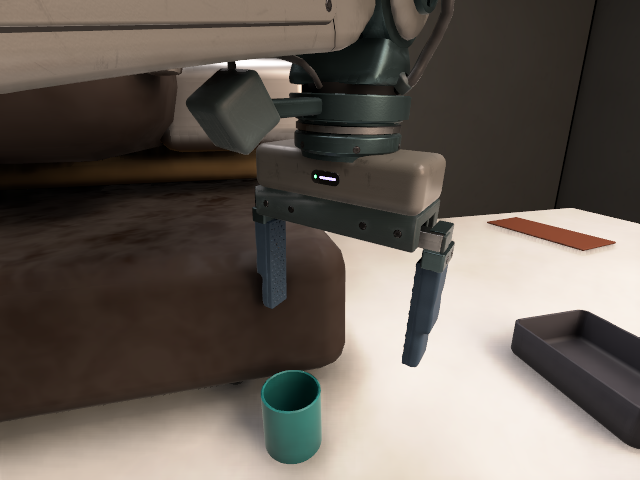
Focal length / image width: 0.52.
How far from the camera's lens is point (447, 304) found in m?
0.504

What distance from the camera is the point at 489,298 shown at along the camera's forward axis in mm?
519

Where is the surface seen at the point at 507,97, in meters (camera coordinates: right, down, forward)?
(1.276, -0.970, 2.343)

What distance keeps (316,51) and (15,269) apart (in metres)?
0.292

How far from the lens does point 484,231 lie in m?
0.843

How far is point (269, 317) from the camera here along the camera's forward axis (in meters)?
0.307

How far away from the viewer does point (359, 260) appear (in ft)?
2.214

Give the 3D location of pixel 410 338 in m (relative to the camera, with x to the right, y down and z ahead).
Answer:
(0.057, 0.062, 0.217)

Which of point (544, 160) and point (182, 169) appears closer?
point (182, 169)

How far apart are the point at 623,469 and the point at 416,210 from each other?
274 mm

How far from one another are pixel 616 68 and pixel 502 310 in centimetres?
274.9

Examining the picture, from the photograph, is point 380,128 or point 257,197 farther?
point 257,197

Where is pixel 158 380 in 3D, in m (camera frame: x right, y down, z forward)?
(-0.141, 0.123, 0.301)

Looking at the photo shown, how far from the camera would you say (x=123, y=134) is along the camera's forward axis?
326mm

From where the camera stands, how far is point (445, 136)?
7.632ft

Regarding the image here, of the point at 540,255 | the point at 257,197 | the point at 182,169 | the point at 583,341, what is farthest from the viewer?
the point at 540,255

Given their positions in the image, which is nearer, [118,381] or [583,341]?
[118,381]

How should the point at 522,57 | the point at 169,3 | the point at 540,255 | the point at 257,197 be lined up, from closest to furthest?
the point at 169,3 → the point at 257,197 → the point at 540,255 → the point at 522,57

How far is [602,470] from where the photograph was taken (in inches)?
10.23

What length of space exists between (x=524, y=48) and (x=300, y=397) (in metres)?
2.769

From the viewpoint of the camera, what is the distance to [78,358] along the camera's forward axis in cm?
27.9

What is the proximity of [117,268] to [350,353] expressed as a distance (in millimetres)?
257

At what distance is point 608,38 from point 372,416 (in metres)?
3.121
